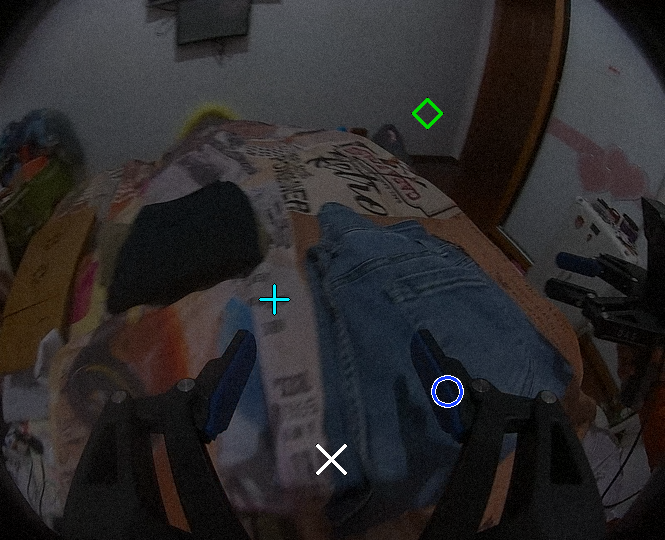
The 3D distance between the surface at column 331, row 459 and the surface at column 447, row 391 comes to 111 mm.
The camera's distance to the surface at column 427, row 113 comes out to 1695 mm.
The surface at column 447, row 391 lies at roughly 69 mm from the camera.
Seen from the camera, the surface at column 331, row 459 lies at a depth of 131 mm.
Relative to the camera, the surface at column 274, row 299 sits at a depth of 256 mm.
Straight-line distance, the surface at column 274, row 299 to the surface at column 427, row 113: 2102 mm.
